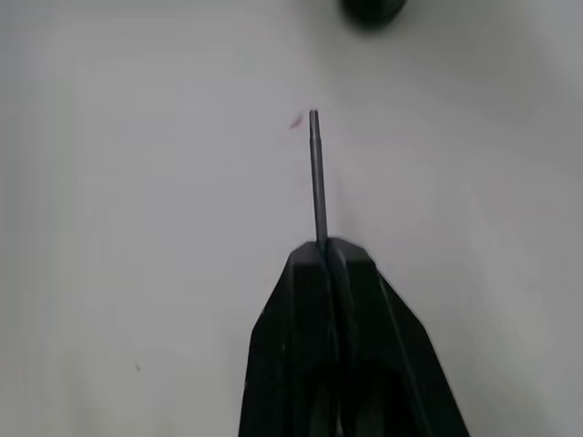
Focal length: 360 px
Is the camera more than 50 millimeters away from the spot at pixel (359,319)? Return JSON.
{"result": true}
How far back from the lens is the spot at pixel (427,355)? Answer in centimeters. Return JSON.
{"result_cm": 6.1}
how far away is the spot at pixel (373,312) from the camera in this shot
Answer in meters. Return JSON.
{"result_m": 0.065}
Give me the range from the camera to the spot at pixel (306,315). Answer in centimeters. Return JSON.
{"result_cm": 6.7}
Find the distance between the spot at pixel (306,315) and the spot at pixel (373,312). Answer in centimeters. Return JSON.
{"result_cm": 1.2}
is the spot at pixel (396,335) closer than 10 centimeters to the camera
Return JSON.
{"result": true}
